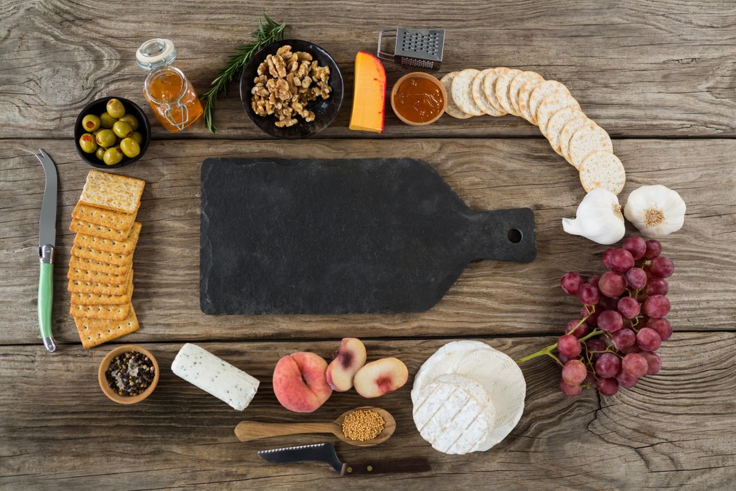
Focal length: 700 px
From the camera's point of view, is the black ceramic bowl at (314, 106) more than 40cm away?
yes
What's the camera's distance to the green handled utensil at (47, 250)?
approx. 76.5cm
Could you check if the wooden spoon at (314, 427) is closer to the camera than 40cm?
no
How far back from the lens is the rosemary sprig at (237, 65)?
approx. 78.7cm
Camera distance of the bunch of red grapes at (617, 320)?
approx. 73.4cm
how far between the rosemary sprig at (237, 65) and the bunch of red grapes at (617, 320)
approx. 49.9cm
Can you tell how far point (593, 8) is from the camera?
approx. 84.1cm
